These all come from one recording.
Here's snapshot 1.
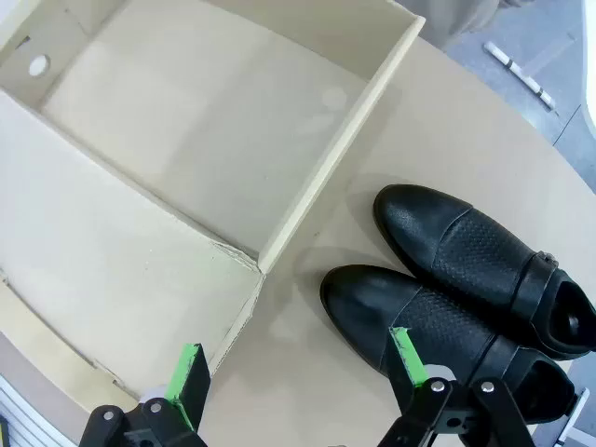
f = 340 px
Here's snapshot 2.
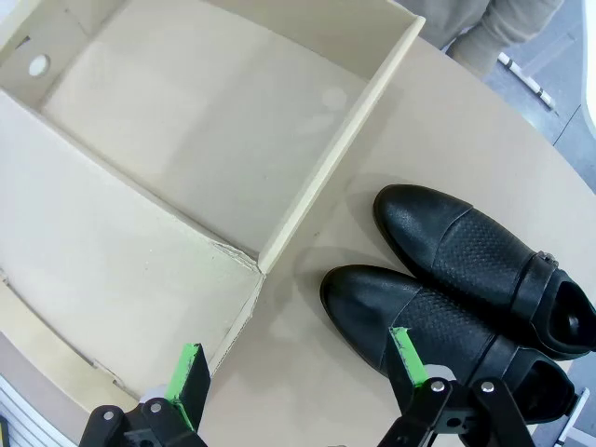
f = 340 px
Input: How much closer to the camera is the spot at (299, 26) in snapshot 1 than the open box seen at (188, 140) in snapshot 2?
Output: 1.7 inches.
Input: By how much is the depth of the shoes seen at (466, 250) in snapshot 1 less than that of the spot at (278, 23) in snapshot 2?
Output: 2.0 inches.
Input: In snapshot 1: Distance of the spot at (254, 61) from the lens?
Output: Around 11.0 inches.
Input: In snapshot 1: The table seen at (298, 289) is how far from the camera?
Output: Around 11.3 inches.
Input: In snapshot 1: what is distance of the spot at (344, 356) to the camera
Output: Around 11.0 inches.
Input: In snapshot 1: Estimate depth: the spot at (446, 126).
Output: Around 11.0 inches.
